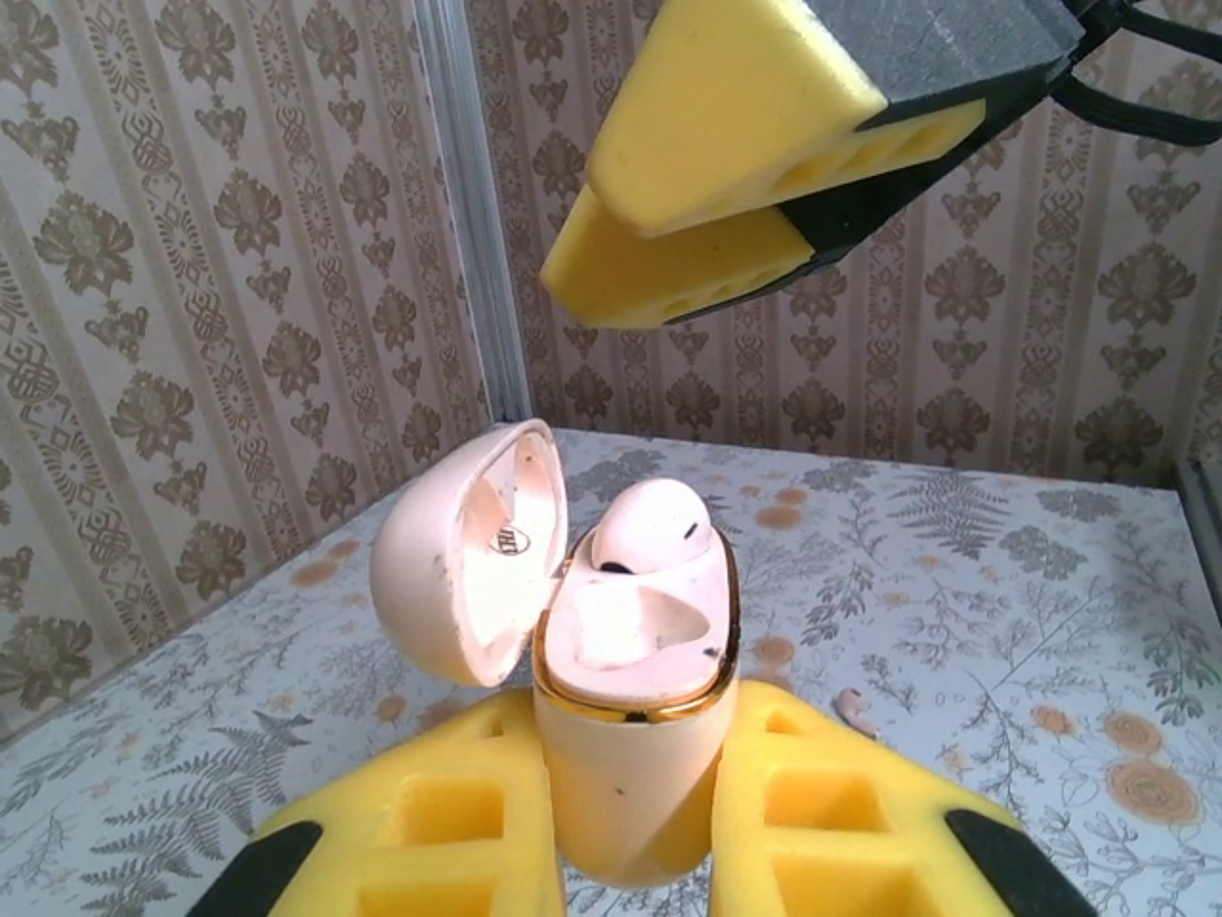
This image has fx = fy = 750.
To touch the lid and then the earbud seen at 655,526, should the gripper travel to the left or right? right
To give the lid more sideways clearance from the earbud seen at 655,526, which way should the lid be slid in the image, left or right? left
